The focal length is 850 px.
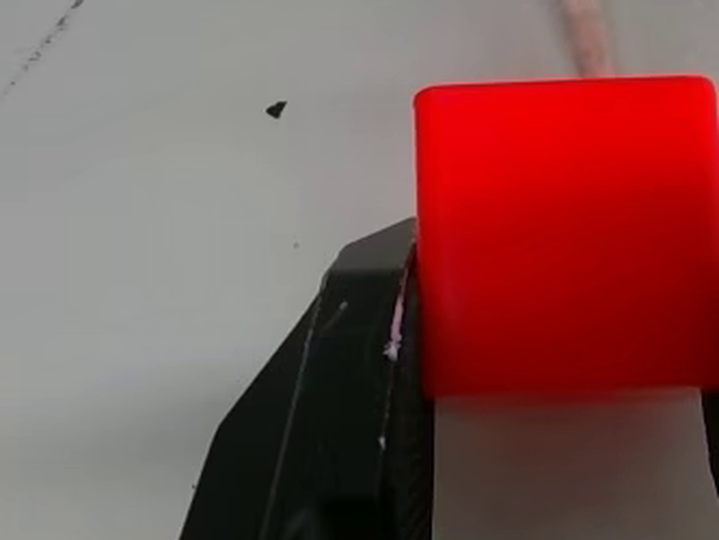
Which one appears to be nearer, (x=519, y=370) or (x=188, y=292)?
(x=519, y=370)

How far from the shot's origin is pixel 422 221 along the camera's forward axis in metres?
0.080

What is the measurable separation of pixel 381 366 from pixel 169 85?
0.198ft

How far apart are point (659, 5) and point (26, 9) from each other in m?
0.085

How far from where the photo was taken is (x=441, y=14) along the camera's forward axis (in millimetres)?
109

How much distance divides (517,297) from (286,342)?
0.021m

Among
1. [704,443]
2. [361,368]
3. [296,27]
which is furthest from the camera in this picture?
[296,27]

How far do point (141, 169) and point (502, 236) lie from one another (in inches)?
2.10

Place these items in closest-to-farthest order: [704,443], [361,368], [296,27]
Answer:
[361,368], [704,443], [296,27]

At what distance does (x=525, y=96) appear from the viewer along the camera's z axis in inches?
3.06

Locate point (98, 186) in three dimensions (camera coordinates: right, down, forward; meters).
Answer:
(-0.032, -0.011, 0.111)

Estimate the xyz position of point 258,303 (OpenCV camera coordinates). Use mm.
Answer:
(-12, 4, 104)

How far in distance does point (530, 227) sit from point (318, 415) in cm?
2.6

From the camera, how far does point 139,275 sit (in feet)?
0.353

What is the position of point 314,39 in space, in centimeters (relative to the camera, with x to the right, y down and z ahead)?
(-0.6, -3.0, 11.1)

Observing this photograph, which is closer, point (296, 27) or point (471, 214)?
point (471, 214)

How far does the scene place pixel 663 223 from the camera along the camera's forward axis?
74 millimetres

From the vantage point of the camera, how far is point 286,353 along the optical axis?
0.074m

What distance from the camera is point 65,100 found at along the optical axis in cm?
11.4

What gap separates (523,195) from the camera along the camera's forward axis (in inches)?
3.03

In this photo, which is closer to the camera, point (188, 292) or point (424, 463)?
point (424, 463)

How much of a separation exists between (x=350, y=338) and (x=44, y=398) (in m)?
0.050

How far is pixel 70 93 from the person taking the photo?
115mm
